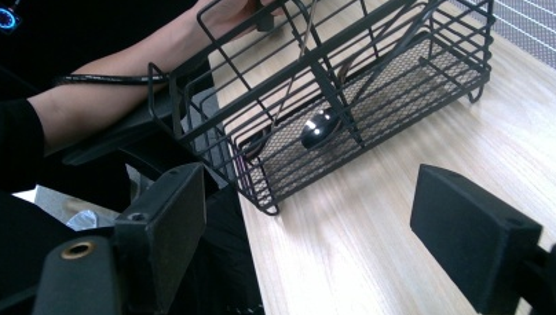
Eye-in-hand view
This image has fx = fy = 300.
| proximity winner the surface at [512, 180] vs the surface at [376, 18] | The surface at [376, 18]. |
| closer to camera (the surface at [328, 81] vs the surface at [278, 83]) | The surface at [278, 83]. |
| camera depth of the surface at [540, 196] | 189 mm. |
| sensor-to-surface at [519, 277] distance | 65 mm. |
| depth of the surface at [547, 140] | 203 mm. |
